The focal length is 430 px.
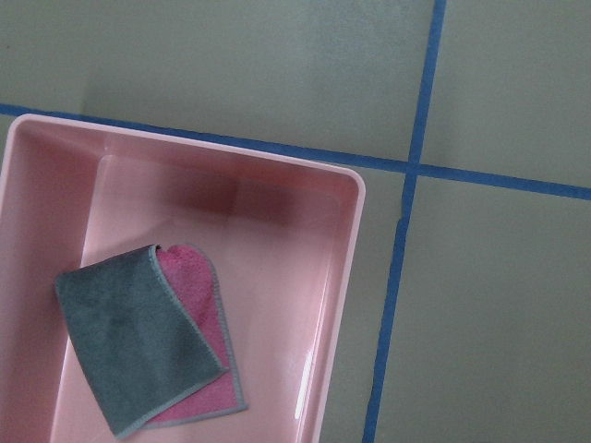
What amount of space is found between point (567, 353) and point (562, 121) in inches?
7.88

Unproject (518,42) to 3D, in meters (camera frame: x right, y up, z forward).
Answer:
(0.193, 0.154, 0.370)

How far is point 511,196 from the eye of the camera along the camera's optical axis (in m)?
0.370

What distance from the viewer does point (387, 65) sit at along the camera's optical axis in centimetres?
37.6

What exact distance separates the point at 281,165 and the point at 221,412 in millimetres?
229

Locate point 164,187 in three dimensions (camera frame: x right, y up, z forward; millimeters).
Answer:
(-119, 29, 385)

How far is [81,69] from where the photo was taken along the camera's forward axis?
1.289 ft

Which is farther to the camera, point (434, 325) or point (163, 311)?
point (434, 325)

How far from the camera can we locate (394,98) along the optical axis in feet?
1.233

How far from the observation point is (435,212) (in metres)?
0.374

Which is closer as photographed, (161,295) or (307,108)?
(161,295)

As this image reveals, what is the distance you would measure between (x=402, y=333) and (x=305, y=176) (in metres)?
0.168

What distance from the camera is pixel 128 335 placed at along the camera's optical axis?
35.5 centimetres

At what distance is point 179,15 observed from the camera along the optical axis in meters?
0.387

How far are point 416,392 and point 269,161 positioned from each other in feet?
0.792

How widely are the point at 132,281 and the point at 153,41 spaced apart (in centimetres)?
21.7

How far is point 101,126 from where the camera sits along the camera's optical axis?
0.292 m

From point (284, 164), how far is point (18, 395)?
283 mm

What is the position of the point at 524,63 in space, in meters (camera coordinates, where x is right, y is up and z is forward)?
(0.197, 0.136, 0.370)

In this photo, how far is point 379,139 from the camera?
0.377m

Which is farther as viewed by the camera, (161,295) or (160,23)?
(160,23)
